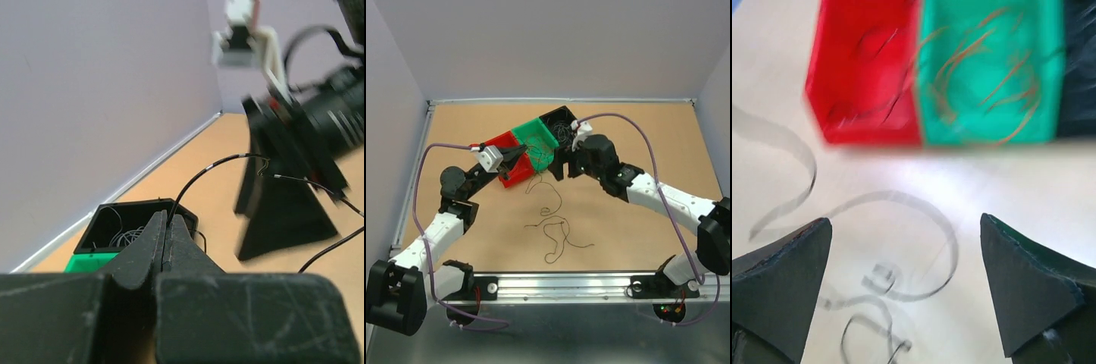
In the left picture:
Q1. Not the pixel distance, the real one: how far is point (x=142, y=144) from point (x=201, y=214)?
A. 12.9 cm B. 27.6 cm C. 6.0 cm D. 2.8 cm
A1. B.

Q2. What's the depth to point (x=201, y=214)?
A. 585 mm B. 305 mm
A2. A.

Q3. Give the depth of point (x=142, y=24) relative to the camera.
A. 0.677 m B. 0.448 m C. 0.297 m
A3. A.

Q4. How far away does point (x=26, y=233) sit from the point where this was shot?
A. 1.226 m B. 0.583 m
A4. B.

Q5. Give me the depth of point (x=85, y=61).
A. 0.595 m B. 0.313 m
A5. A.

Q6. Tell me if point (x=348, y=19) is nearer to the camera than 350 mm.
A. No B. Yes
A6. B.

